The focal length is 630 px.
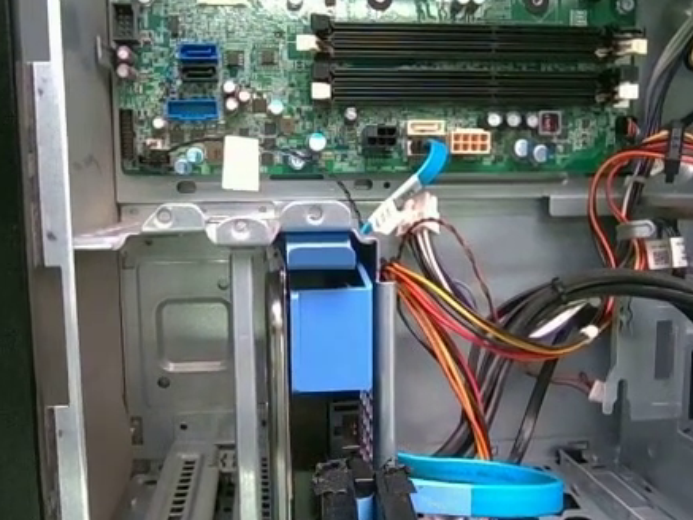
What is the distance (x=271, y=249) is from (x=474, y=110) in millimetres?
175

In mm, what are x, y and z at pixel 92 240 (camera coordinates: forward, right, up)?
(150, -62, 5)

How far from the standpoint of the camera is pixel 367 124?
0.29m

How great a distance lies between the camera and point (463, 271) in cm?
32.2

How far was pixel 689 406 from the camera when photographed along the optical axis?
0.29m

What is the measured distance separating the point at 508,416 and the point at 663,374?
3.18 inches

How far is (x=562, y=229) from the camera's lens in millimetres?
327

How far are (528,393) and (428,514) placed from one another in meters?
0.18

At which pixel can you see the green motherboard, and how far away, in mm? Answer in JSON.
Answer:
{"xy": [338, 13], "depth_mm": 291}

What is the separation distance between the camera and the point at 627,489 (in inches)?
12.10

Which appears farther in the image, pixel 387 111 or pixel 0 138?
pixel 387 111

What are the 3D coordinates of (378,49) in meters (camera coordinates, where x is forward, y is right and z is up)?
(0.288, 0.014, 0.097)

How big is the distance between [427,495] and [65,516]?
9.0cm

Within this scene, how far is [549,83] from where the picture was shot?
0.30 m

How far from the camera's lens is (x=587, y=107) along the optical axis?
311 mm

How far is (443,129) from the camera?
0.30m

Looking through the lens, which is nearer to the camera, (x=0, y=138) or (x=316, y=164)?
(x=0, y=138)
